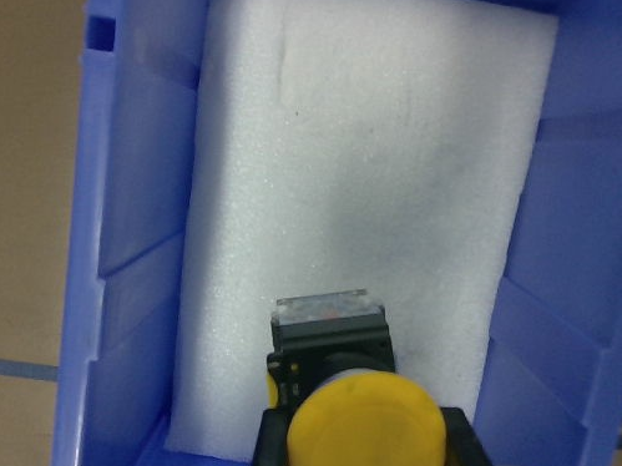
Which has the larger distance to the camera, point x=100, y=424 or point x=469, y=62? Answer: point x=469, y=62
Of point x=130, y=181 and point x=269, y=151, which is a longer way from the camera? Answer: point x=269, y=151
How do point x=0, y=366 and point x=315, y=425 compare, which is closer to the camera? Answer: point x=315, y=425
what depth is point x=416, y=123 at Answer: around 29.2 centimeters
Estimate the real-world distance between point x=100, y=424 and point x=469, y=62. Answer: around 23.4 centimeters
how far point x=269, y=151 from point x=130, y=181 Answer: around 9.4 centimeters
